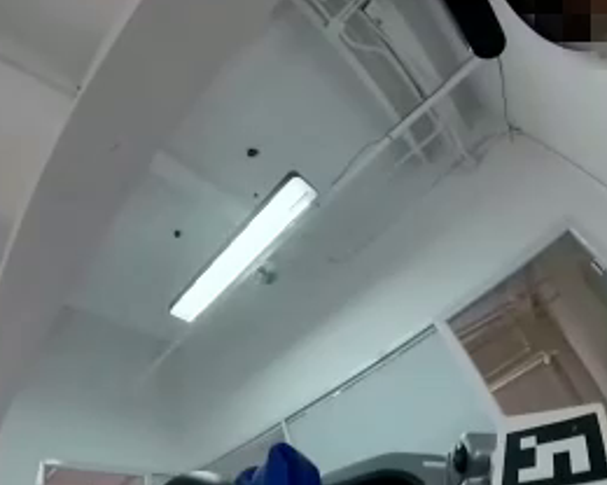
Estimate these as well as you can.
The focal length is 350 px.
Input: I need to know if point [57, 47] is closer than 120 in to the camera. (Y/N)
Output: Y
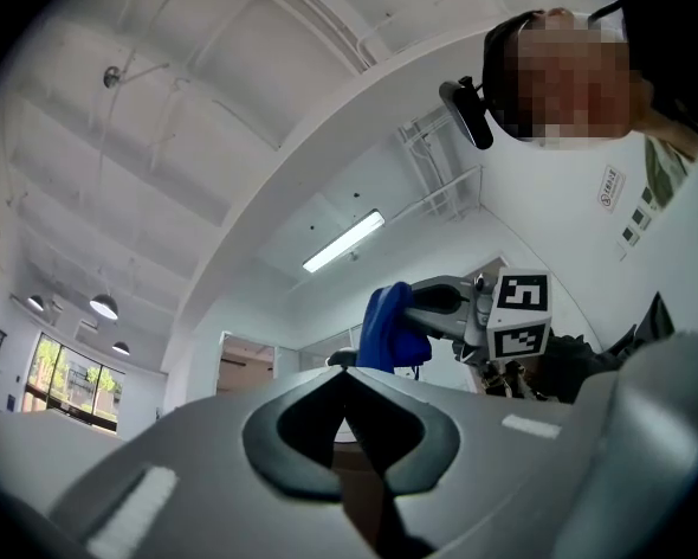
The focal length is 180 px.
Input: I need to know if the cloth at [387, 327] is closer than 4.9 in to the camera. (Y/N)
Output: N
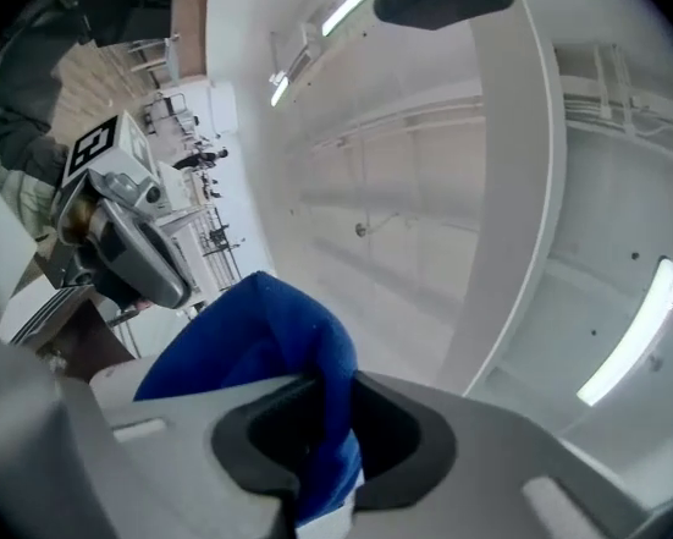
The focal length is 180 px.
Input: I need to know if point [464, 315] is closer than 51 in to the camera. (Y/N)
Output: Y
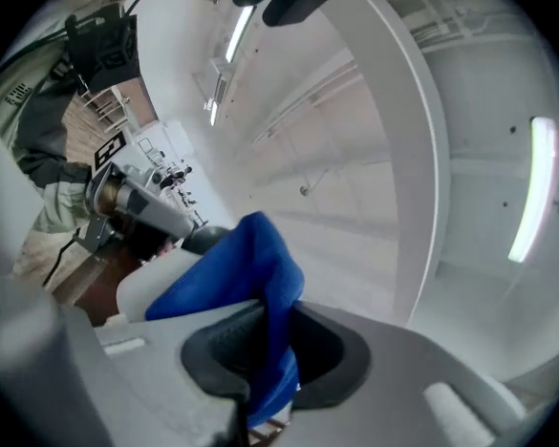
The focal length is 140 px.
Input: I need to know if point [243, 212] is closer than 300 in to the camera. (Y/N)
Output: Y
